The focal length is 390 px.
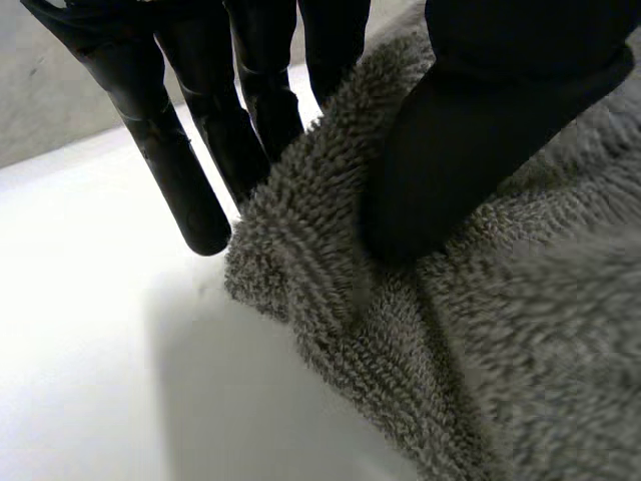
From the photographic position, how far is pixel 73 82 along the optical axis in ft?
1.806

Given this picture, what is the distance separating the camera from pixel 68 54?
536 mm

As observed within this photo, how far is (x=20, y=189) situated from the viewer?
0.464m

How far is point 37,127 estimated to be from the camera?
55.0 centimetres

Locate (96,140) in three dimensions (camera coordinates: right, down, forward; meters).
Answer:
(-0.311, -0.143, 0.540)

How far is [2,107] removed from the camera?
1.719 ft

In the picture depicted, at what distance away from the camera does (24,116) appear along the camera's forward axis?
0.538m

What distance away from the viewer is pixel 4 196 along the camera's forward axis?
45.3cm

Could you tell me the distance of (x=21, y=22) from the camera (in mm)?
500

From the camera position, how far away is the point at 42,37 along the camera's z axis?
51.6cm
